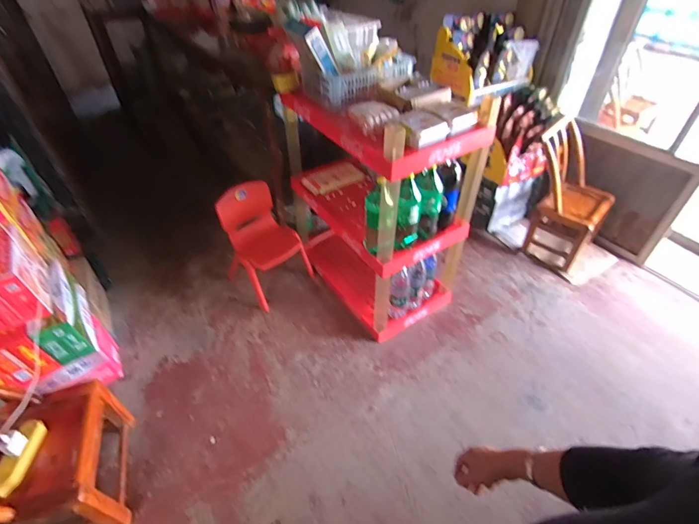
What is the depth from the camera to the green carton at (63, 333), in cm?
136.8
